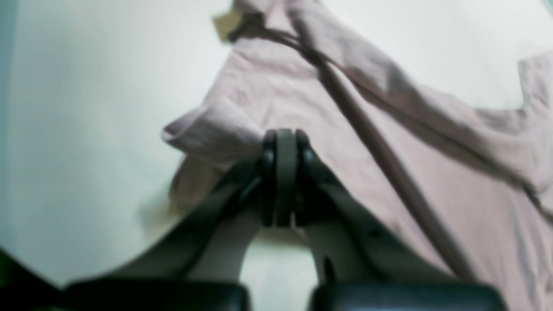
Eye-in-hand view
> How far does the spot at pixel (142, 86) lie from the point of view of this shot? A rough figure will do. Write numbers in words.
Nineteen centimetres.
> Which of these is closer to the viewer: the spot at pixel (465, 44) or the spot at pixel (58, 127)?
The spot at pixel (58, 127).
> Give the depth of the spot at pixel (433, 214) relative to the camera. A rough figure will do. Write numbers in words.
Twenty-three centimetres.
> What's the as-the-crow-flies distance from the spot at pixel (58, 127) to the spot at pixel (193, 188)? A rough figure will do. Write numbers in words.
Eleven centimetres.
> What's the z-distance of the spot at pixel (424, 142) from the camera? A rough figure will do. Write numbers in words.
Twenty-five centimetres.
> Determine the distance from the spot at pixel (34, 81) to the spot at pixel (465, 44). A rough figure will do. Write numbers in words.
Forty-three centimetres.
